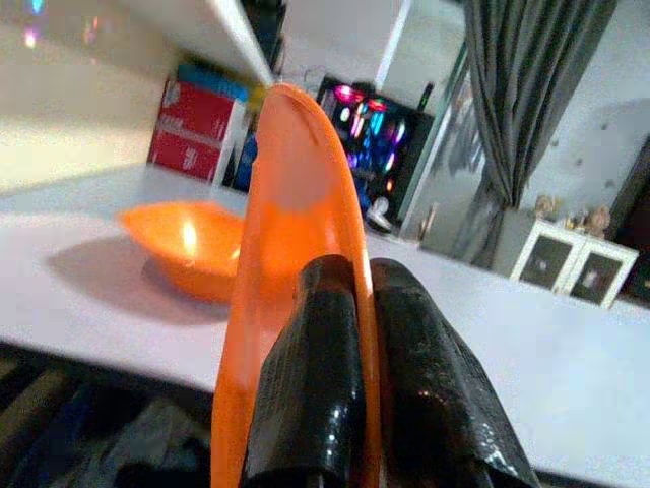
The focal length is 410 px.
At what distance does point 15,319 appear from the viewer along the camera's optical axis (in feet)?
0.950

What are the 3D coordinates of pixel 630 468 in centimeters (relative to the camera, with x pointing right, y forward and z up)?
(28.2, 37.5, -20.8)

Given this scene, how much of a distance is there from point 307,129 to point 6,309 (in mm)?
293

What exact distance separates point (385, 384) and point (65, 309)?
336 mm

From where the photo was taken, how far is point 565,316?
2.726 ft

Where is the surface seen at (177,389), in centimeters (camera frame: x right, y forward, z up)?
(-10.1, 28.0, -10.2)

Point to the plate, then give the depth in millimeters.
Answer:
(289, 233), 166 millimeters

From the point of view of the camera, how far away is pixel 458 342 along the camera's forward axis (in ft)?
0.224

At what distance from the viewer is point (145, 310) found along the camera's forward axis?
0.355 m

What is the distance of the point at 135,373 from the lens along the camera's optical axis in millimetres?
279

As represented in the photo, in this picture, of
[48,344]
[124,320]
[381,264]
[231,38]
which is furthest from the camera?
[231,38]

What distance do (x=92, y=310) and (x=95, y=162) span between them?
0.469 metres

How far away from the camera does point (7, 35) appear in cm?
42.3

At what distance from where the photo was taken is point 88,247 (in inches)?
17.04

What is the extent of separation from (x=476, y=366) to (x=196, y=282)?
319 millimetres

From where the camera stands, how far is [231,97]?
93.3cm

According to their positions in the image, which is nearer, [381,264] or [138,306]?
[381,264]

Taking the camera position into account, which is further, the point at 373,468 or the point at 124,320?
the point at 124,320
